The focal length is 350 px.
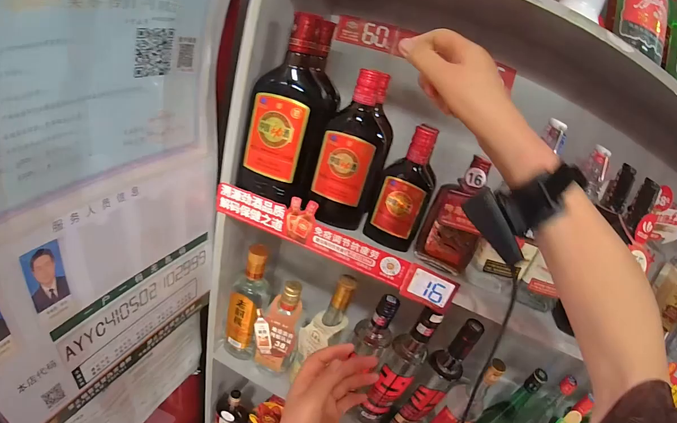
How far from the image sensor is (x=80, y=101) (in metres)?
0.232

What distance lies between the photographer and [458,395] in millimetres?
500

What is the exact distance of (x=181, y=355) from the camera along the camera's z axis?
61.0cm

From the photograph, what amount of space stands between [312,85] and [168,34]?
187mm

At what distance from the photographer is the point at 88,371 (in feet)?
1.015

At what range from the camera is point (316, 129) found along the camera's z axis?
42.5 cm

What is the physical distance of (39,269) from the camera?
22.8 cm

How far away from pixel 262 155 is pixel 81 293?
0.275 m

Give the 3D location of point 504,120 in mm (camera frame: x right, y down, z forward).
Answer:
(124, -68, 232)

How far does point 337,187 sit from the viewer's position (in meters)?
0.438

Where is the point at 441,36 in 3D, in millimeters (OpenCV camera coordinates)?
(96, -158, 276)

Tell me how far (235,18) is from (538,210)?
0.425 m

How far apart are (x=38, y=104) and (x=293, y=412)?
0.379 meters

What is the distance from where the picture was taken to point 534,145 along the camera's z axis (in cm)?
22.7

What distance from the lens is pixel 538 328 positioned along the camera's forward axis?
39.7 centimetres

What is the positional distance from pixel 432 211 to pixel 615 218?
25.1 centimetres

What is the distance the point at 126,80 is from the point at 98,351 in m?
0.318

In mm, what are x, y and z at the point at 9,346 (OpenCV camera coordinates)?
(-305, 121, 195)
